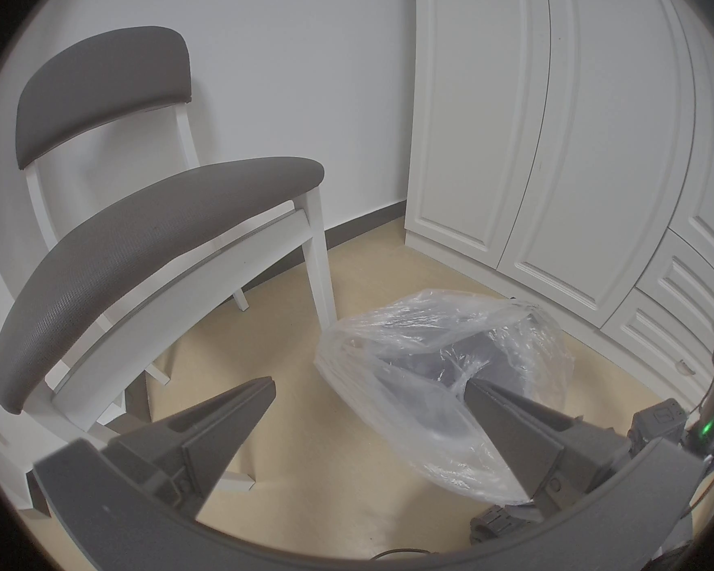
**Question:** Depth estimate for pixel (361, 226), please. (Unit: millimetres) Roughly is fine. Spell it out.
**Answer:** Nine hundred fifty-eight millimetres.

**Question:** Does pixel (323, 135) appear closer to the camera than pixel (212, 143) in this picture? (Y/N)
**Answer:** N.

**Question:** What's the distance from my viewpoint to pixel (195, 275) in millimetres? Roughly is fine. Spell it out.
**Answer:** One hundred forty-eight millimetres.

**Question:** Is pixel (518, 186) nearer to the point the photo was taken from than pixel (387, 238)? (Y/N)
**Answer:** Y.

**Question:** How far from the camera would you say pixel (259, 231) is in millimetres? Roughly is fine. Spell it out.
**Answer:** One hundred ninety-seven millimetres.

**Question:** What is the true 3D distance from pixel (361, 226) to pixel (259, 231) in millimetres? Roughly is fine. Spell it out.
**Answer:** Eight hundred one millimetres.

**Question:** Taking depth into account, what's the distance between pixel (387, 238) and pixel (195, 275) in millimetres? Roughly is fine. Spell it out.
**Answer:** Eight hundred seventy-five millimetres.

